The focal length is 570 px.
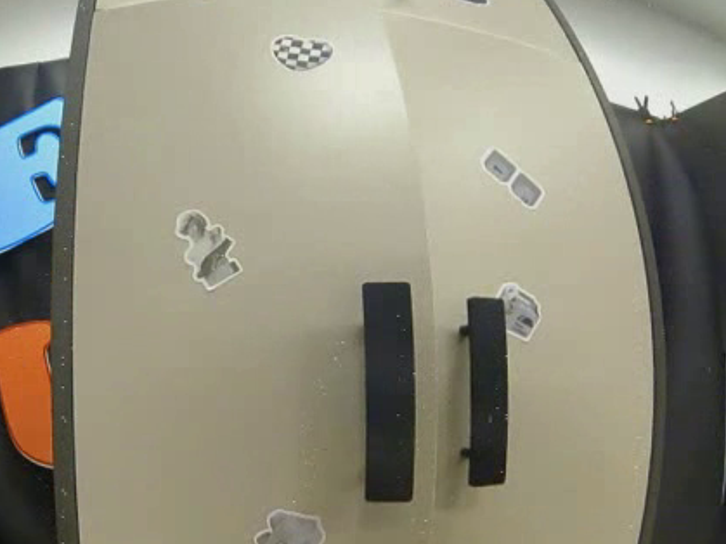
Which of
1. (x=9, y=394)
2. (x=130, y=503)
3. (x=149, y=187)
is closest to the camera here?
(x=130, y=503)

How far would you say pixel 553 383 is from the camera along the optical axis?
392 millimetres

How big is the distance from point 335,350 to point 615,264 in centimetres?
27.0

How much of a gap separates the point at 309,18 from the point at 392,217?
21.5cm

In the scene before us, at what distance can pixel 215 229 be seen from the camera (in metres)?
0.355

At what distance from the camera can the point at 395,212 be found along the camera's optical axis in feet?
1.257

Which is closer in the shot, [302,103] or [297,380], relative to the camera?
[297,380]

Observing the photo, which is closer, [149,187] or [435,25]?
[149,187]

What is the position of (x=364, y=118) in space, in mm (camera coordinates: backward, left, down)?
(-402, -8, -130)

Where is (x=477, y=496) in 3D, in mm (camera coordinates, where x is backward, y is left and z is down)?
(-348, -87, 164)

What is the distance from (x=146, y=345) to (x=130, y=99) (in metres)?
0.221

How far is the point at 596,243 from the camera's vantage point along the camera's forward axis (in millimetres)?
444

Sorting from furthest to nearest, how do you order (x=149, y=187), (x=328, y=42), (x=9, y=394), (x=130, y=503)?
(x=9, y=394)
(x=328, y=42)
(x=149, y=187)
(x=130, y=503)

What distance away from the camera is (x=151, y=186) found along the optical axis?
361 mm

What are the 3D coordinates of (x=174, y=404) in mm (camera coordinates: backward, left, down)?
(-318, 116, 92)

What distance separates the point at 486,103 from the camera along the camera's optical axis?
0.443 m

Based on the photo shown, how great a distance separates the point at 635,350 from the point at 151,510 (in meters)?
0.406

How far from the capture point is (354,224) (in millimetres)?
373

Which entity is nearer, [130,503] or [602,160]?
[130,503]

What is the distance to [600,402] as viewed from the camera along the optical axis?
40.7 centimetres

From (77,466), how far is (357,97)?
361 millimetres

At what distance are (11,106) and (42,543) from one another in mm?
1023

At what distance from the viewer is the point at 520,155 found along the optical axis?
0.438 m
